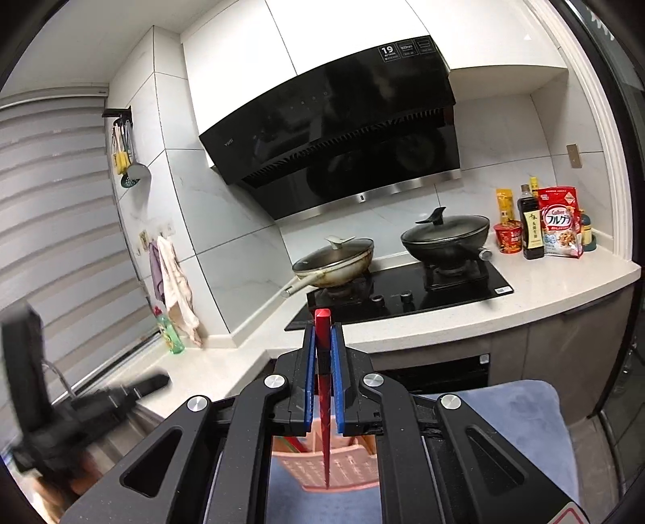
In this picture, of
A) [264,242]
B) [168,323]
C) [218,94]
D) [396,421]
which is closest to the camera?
[396,421]

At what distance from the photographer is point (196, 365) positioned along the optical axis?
2.534ft

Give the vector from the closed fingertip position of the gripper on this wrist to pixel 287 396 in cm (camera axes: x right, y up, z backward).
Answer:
(-1.3, -0.5, 5.4)

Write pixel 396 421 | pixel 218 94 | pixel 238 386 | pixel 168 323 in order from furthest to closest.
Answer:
1. pixel 168 323
2. pixel 218 94
3. pixel 238 386
4. pixel 396 421

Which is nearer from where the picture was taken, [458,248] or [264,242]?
[458,248]

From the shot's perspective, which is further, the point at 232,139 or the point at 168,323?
the point at 168,323

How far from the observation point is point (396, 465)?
44 mm

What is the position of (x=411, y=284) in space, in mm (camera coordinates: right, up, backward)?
(316, -48, -866)

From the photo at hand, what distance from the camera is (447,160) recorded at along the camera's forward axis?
2.713ft

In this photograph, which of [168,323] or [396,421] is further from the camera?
[168,323]

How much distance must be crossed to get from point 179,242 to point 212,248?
0.410ft

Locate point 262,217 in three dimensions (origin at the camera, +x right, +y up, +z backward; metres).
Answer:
(-0.297, 0.258, -1.151)

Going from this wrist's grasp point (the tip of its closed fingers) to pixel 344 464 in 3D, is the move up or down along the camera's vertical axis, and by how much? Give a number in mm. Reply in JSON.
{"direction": "down", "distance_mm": 233}

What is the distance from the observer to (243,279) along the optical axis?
0.954m

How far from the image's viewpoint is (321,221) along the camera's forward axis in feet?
3.915

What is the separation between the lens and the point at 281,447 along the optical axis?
1.021ft

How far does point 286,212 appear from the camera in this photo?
114.3cm

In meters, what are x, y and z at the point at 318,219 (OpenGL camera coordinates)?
(-0.030, 0.249, -1.192)

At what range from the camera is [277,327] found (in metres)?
0.902

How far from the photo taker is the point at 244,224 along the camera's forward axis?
3.327 ft

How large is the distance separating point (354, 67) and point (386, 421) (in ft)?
2.688

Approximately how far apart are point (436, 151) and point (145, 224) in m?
1.179

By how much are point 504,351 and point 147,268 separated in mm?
1329

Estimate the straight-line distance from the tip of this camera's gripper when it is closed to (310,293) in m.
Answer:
0.816

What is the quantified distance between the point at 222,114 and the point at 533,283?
3.922 ft

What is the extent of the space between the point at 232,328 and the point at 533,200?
1.167 metres

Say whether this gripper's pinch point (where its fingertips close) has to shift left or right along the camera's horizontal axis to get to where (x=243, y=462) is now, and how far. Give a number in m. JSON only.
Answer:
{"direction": "left", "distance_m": 0.020}
